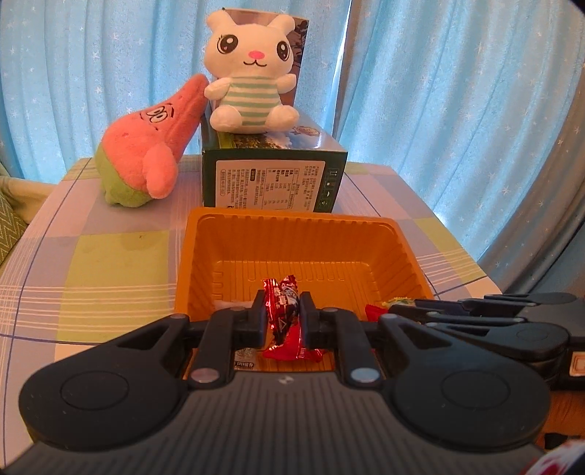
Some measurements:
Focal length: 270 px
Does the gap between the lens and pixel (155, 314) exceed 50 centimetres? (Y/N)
N
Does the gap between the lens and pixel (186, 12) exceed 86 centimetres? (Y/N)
N
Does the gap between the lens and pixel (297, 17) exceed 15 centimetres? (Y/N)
Y
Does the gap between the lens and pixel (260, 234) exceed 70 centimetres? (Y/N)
N
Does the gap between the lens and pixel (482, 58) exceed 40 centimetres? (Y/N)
Y
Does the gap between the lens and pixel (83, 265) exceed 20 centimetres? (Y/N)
Y
